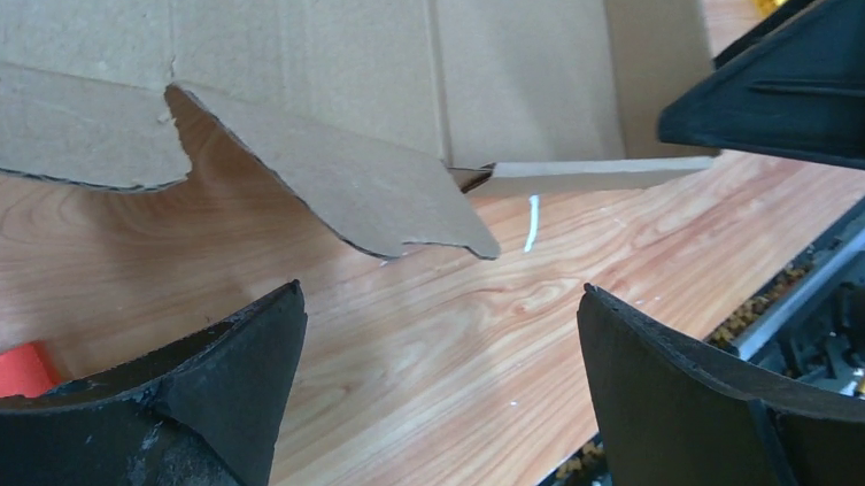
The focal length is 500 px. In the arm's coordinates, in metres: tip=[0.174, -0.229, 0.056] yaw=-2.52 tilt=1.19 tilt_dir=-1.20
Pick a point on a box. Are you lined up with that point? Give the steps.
Box: pixel (388, 71)
Going straight down, the gripper lands at: (374, 307)
Gap right in the image ≈ -0.003 m
Gap up in the image ≈ 0.096 m
Image right, in the arm's axes = (cos(yaw), sin(yaw)) = (cos(-2.52), sin(-2.52)) = (-0.813, -0.582)
Image up, in the arm's axes = (-sin(yaw), cos(yaw)) = (0.582, -0.813)
Move = gap right · image right + gap up · image up = -0.003 · (-0.813, -0.582) + 0.096 · (0.582, -0.813) = (0.058, -0.076) m
New position = tip + move = (0.174, -0.229) + (0.058, -0.076) = (0.232, -0.305) m
Distance to move = √(0.058² + (-0.076)²) = 0.096 m
Lined up (within 0.02 m)? 0.096 ≥ 0.02, so no
